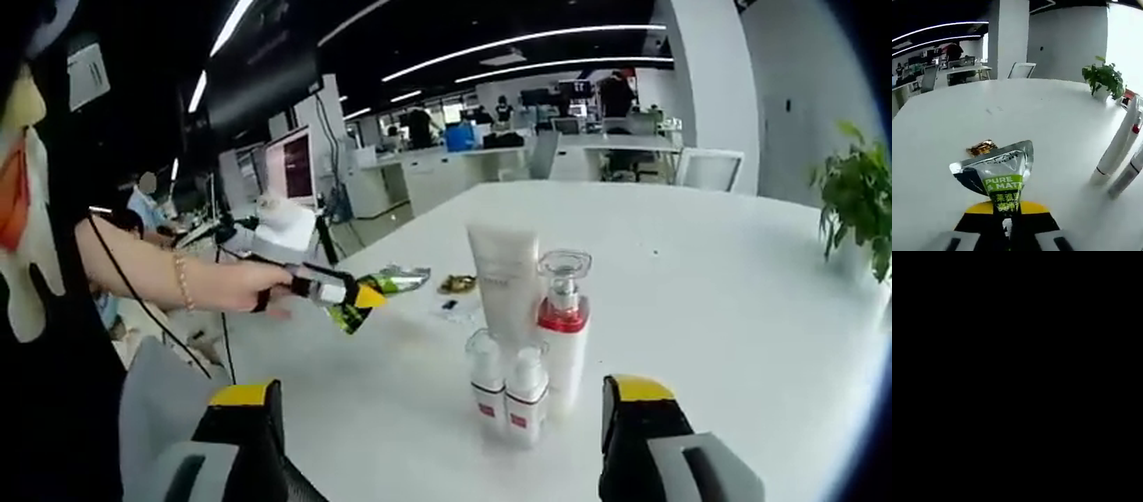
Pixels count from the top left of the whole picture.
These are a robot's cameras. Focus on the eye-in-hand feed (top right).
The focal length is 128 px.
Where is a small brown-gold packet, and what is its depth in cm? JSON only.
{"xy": [981, 147], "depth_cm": 28.8}
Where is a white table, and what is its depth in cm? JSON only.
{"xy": [932, 150], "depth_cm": 27.5}
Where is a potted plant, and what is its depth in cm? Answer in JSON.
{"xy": [1103, 77], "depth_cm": 60.3}
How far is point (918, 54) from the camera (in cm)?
319.1
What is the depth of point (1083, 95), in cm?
75.0
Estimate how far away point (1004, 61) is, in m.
2.37
